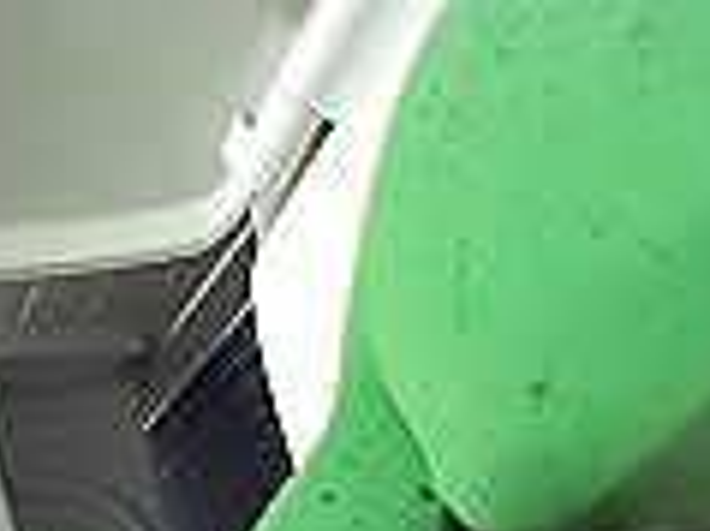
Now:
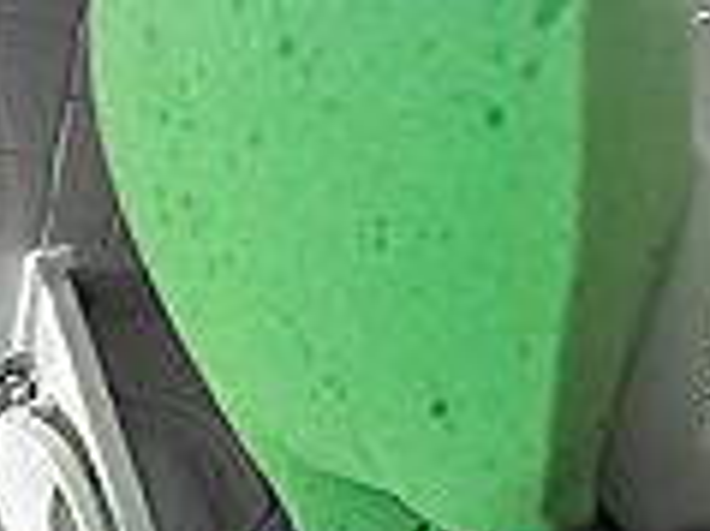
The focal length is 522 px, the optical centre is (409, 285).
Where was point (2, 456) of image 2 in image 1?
out of view
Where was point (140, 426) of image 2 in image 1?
[35, 527]
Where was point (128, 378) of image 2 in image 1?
[21, 464]
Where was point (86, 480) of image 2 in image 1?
out of view
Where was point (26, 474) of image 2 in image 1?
out of view
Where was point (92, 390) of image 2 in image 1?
out of view
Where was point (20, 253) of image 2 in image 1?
out of view
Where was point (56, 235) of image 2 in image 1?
out of view
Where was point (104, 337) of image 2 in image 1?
out of view
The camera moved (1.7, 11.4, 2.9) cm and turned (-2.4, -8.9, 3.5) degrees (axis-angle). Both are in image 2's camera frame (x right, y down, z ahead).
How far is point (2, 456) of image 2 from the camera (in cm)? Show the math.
Match in image 1: out of view, so can't triangulate
Estimated depth ≈ 66.3 cm
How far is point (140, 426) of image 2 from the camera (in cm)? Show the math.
Match in image 1: (35, 527)
Lens distortion: small
Corrected for the turn = (35, 527) rotated by (2.4, 8.9, -3.5) degrees = (164, 499)
Disparity in y = 499 − 426 = 73 px
Pixels from centre = 499 − 285 = 214 px
Depth = (focal length × move down − pixels from centre × move ahead) ÷ disparity = (522 × 11.4 − 214 × 2.9) ÷ 73 = (5950.8 − 620.6) ÷ 73 = 5330.2 ÷ 73 = 73.0 cm
